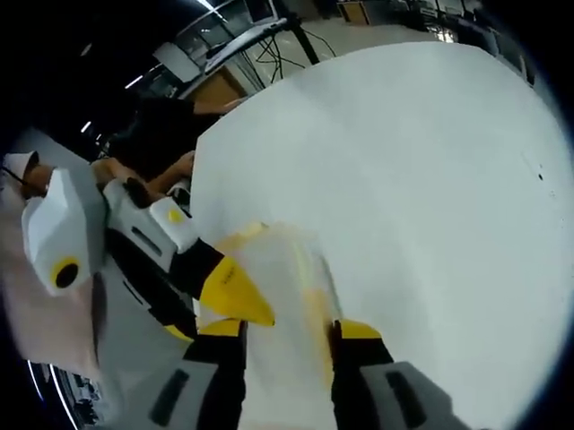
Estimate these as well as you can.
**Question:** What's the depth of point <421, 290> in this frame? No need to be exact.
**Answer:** 135 mm

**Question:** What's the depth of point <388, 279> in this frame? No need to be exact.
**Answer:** 154 mm

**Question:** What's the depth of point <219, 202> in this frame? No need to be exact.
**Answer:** 296 mm

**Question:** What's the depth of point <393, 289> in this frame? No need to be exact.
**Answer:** 149 mm

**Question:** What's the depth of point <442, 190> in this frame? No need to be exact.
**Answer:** 150 mm

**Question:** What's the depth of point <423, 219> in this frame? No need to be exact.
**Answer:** 154 mm

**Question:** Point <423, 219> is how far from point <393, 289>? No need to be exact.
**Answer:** 77 mm

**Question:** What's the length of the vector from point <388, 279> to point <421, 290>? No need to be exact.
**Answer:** 36 mm

